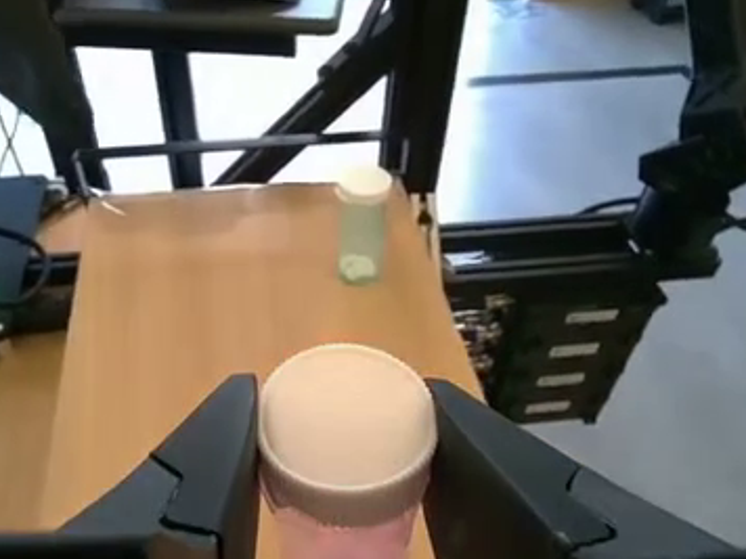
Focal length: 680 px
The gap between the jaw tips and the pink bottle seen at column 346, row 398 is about 7 mm.
